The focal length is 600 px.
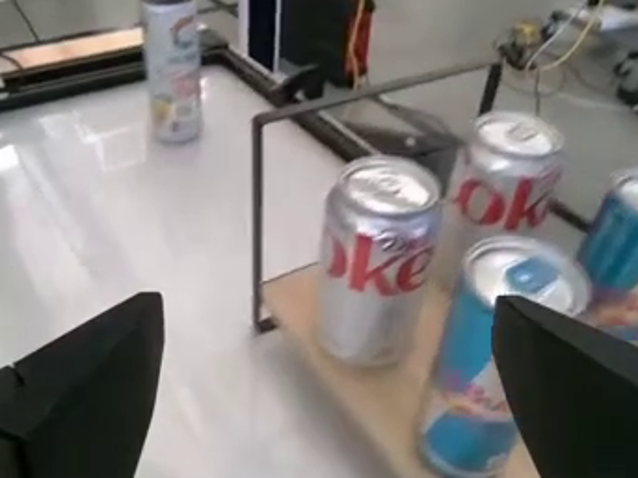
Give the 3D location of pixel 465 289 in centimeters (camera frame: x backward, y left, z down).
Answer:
(-27.7, -6.5, 2.2)

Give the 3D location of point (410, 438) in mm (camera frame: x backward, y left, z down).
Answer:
(-355, -51, 114)

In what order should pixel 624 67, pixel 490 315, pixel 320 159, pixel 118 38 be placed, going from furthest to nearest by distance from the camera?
pixel 624 67
pixel 118 38
pixel 320 159
pixel 490 315

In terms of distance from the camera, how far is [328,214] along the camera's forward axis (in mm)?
347

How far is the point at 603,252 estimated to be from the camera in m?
0.344

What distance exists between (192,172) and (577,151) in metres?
2.475

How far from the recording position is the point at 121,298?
491 millimetres

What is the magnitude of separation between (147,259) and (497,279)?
345mm

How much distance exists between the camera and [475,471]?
0.327m

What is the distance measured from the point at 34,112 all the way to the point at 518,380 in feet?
2.408

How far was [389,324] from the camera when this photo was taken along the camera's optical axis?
364 mm

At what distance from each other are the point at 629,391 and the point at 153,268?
0.481 m

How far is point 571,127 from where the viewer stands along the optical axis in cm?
290.5

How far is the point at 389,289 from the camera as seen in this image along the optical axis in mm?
342

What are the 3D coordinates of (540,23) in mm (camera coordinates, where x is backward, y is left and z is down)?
(-3768, -1355, -1331)

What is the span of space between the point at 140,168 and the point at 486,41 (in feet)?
10.635

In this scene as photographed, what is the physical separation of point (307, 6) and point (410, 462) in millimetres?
2659

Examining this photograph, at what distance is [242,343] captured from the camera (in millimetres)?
468

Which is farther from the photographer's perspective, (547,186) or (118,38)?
(118,38)

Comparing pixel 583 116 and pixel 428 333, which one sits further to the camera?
pixel 583 116

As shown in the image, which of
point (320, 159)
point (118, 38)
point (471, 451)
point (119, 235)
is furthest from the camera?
point (118, 38)

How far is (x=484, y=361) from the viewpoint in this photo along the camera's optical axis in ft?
0.918

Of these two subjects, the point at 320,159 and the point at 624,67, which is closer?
the point at 320,159
